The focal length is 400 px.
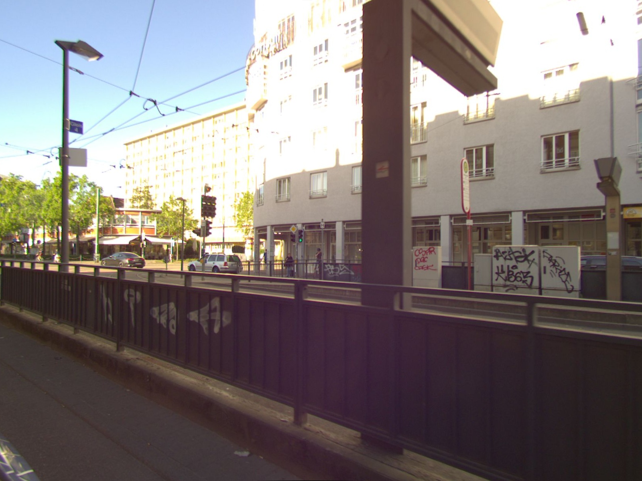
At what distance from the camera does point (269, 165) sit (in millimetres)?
28592

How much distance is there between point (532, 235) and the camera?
66.2 ft

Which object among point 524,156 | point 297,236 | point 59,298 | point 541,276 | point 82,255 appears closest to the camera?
point 59,298

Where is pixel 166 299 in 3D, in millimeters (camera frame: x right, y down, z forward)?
(-5114, 1912, 13141)

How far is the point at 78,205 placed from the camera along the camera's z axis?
196ft

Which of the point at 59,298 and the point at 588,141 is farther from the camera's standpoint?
the point at 588,141

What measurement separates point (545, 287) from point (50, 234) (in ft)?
266

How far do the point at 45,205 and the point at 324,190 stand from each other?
201 feet

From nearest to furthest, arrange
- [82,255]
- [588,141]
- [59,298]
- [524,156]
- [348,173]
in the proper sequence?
[59,298] < [588,141] < [524,156] < [348,173] < [82,255]

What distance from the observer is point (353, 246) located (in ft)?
89.3

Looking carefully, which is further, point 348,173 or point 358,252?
point 358,252

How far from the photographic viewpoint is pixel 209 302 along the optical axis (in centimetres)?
1263

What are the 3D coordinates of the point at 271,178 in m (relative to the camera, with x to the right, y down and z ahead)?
(-3.50, -4.27, 28.28)

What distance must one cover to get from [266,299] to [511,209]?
465 inches

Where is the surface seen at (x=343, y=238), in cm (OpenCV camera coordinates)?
(134, -10, 2421)

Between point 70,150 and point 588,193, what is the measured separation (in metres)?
17.9

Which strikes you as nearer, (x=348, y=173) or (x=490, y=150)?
(x=490, y=150)

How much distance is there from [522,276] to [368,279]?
514 centimetres

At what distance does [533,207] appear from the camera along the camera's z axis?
692 inches

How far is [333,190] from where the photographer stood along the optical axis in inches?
966

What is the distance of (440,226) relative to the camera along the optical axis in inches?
922

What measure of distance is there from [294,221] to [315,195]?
7.22ft

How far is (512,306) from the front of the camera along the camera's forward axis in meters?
9.77
